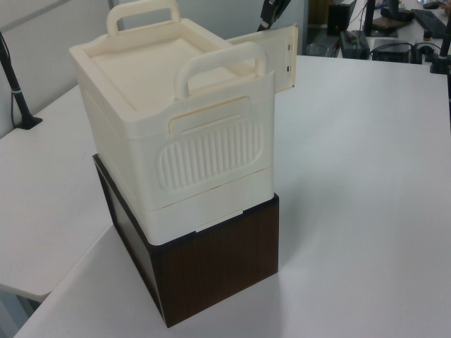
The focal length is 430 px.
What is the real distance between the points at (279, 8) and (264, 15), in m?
0.035
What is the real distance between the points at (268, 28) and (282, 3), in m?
0.066
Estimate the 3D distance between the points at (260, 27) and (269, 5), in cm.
8.1
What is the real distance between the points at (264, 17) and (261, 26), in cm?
3.1
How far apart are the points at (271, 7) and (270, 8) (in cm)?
0.3
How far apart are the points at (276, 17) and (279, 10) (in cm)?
3.6
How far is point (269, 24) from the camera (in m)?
0.960
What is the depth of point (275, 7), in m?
0.885
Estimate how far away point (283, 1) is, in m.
0.913
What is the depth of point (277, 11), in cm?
93.0
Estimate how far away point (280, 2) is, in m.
0.904
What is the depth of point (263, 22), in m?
0.956
